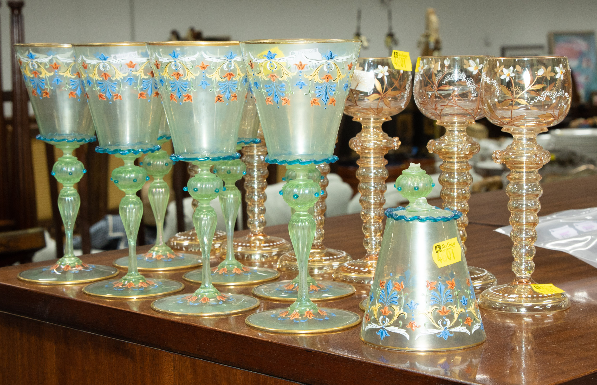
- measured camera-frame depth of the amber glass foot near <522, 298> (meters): 0.873
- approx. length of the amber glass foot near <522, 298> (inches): 2.7
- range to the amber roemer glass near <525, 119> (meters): 0.856
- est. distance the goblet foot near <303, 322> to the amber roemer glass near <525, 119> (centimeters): 22.5
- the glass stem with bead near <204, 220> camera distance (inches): 35.1
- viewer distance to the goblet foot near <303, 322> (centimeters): 83.3
